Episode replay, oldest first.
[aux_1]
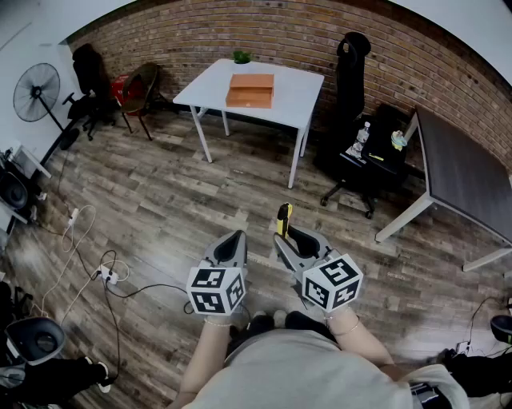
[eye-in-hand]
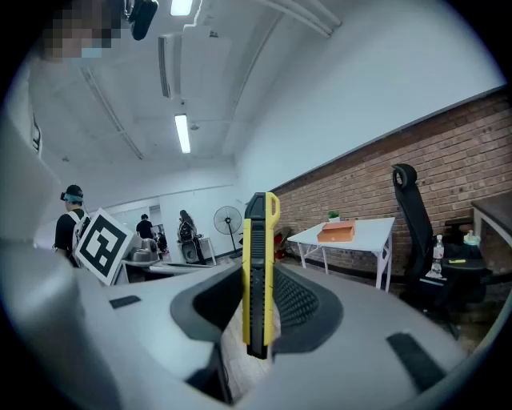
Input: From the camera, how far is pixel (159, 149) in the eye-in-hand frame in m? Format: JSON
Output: {"answer_m": 2.79}
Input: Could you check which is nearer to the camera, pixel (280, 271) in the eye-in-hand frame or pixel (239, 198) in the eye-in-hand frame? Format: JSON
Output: {"answer": "pixel (280, 271) in the eye-in-hand frame"}
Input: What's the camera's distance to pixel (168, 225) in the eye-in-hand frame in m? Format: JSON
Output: {"answer_m": 2.94}
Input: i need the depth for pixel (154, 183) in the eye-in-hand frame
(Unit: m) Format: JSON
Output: {"answer_m": 2.92}
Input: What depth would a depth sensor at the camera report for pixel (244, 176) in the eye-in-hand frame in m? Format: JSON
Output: {"answer_m": 3.40}
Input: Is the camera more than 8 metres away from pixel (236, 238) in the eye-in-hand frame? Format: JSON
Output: {"answer": false}
